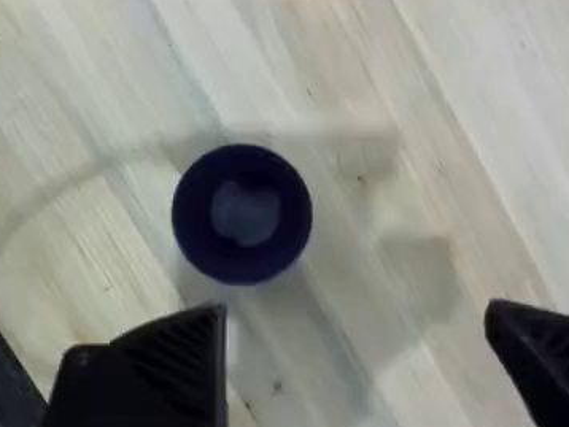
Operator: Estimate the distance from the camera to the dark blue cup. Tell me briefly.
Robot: Around 0.395 meters.
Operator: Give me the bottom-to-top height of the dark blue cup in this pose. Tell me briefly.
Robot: It stands 0.090 meters high.
